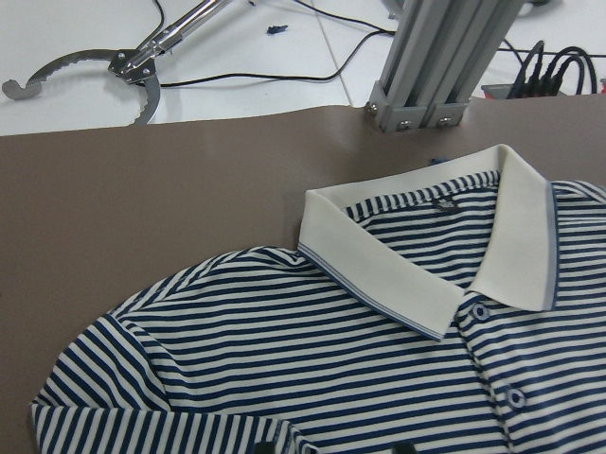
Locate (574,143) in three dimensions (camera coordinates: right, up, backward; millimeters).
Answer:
(217, 69, -352)

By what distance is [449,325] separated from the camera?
0.837ft

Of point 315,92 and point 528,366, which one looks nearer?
point 528,366

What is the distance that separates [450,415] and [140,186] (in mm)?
224

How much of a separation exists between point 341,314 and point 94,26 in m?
0.47

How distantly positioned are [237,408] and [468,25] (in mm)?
250

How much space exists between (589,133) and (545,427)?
24.9 centimetres

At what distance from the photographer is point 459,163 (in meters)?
0.32

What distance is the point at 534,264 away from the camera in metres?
0.28

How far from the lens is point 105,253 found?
253 millimetres

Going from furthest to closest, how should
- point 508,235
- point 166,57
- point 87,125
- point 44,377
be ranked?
1. point 166,57
2. point 87,125
3. point 508,235
4. point 44,377

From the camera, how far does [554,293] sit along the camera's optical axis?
262mm

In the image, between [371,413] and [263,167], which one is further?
[263,167]

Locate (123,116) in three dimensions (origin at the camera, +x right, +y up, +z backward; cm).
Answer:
(-18.2, 11.4, -44.5)

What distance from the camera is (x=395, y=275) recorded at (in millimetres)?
260

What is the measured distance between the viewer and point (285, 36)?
0.55 metres

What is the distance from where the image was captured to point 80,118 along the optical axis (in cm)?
43.8

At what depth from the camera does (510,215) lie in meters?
0.29

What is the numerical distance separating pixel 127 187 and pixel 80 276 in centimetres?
6.3

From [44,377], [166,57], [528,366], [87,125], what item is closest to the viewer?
[44,377]

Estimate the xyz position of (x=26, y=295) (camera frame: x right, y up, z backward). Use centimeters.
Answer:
(-14.8, -3.5, -23.5)

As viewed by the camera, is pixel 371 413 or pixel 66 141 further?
pixel 66 141

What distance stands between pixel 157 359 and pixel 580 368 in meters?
0.23
